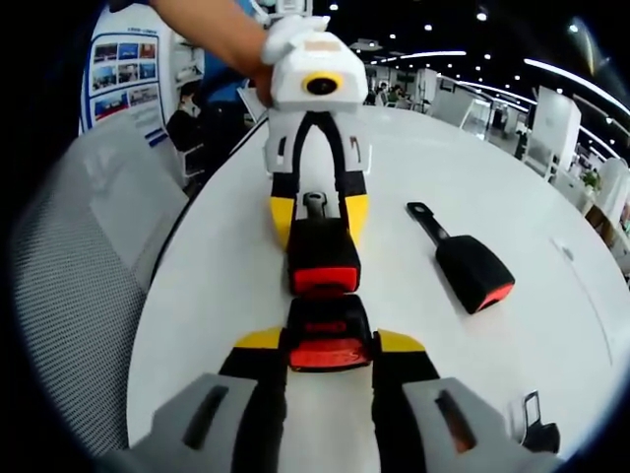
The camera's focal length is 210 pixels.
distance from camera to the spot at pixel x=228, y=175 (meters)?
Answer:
About 0.330 meters
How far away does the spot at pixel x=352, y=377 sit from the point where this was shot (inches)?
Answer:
About 4.2 inches
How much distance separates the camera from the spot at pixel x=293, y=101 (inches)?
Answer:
About 5.4 inches
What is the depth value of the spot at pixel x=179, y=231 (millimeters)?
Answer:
About 218 millimeters
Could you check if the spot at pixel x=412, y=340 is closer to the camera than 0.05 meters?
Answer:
No
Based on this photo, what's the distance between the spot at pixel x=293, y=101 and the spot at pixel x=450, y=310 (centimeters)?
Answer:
About 20.9 centimeters
